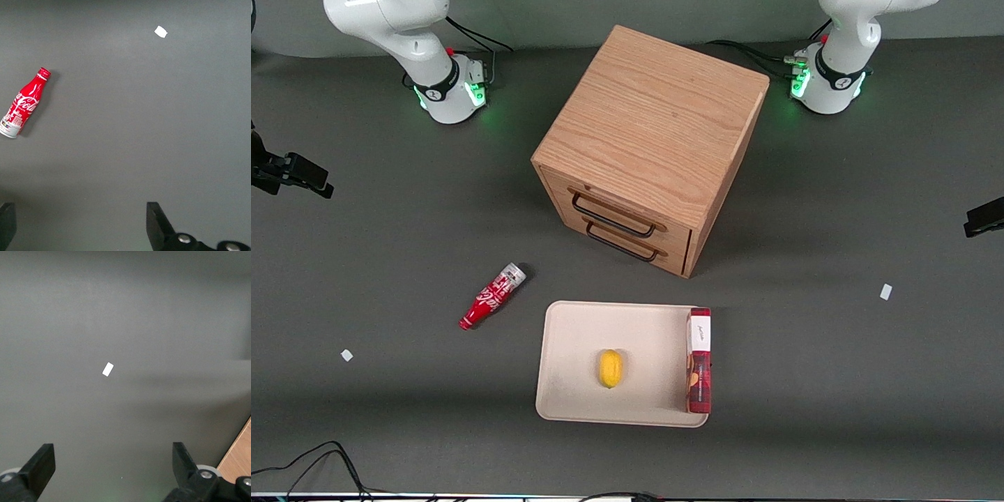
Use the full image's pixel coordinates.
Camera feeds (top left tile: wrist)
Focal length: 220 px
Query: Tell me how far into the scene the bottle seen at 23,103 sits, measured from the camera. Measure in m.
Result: Around 0.521 m.
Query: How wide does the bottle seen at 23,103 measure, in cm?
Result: Around 5.3 cm.
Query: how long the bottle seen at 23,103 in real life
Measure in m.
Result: Around 0.189 m.
